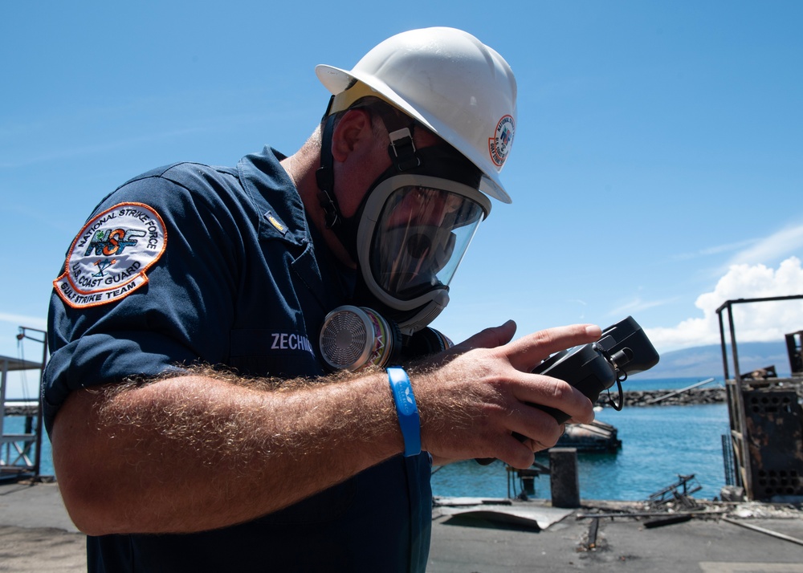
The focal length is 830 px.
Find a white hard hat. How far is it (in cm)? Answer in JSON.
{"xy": [443, 93], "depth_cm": 104.6}
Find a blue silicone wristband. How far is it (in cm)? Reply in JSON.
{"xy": [405, 410], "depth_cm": 71.9}
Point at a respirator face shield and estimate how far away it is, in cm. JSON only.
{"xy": [416, 237], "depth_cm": 102.1}
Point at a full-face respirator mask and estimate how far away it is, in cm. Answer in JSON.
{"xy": [400, 251], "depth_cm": 99.9}
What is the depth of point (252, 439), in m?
0.70
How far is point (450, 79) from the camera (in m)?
1.05
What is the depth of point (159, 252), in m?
0.75
